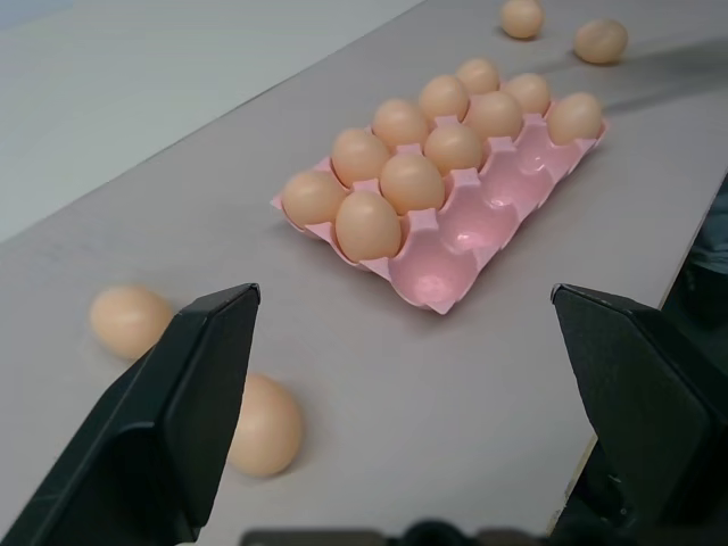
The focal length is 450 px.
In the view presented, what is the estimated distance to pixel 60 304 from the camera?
0.268 m

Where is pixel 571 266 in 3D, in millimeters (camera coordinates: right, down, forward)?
(128, -6, 276)

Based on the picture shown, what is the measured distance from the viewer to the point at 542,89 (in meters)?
0.335

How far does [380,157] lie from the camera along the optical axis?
0.293m

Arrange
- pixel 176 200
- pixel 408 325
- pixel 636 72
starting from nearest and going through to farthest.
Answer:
pixel 408 325 → pixel 176 200 → pixel 636 72

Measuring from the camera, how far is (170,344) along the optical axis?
0.231ft

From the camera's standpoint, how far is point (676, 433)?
65 millimetres

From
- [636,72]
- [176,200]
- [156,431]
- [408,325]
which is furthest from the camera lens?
[636,72]

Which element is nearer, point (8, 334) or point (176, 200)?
point (8, 334)

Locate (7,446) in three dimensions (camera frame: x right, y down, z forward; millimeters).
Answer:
(-173, 83, 214)

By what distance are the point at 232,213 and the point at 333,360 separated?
0.140 meters

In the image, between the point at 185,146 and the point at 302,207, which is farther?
the point at 185,146

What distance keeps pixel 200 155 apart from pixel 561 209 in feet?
0.914

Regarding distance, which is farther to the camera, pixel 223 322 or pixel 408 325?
pixel 408 325

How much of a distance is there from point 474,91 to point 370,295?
0.654 ft

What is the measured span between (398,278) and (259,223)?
11.3 cm

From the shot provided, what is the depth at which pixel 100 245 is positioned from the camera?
0.300 m

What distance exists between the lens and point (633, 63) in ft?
1.432

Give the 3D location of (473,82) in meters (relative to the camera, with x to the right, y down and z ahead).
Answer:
(0.087, -0.154, 0.354)

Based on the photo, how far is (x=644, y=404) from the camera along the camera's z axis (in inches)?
2.83

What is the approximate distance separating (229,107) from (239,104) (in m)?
0.010

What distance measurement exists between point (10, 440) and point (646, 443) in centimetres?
26.7

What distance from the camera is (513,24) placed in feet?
1.532
